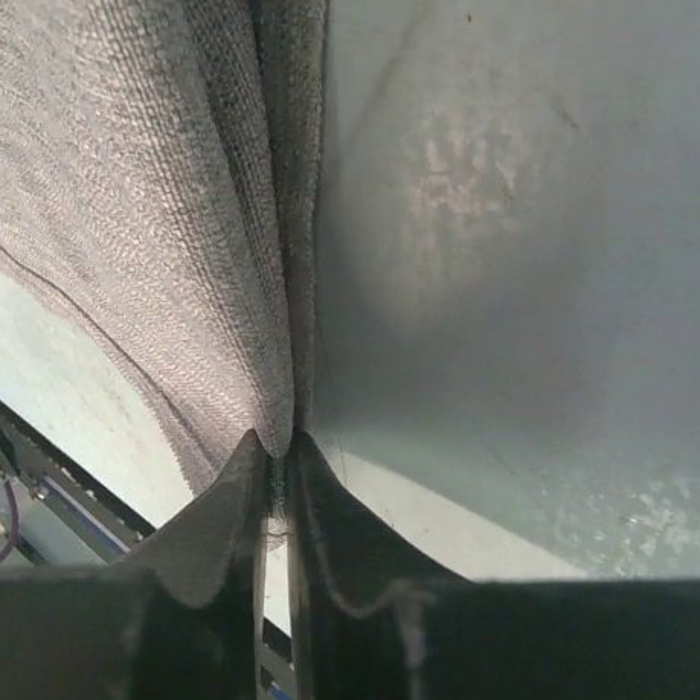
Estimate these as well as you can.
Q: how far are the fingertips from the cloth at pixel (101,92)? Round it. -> ~8 centimetres
